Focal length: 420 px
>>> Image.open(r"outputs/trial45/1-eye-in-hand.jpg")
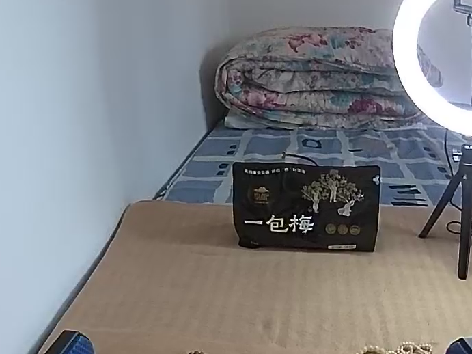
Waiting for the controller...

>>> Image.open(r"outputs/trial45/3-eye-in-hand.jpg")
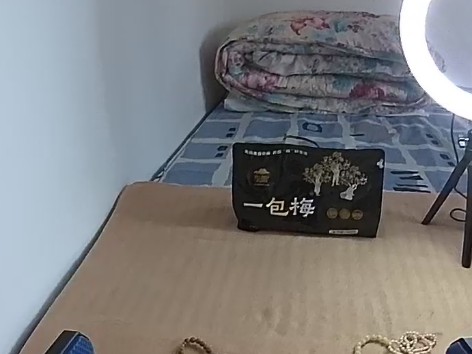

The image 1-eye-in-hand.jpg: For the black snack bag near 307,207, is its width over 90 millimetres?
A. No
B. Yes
B

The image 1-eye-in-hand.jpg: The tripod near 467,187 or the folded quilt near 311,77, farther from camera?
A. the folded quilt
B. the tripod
A

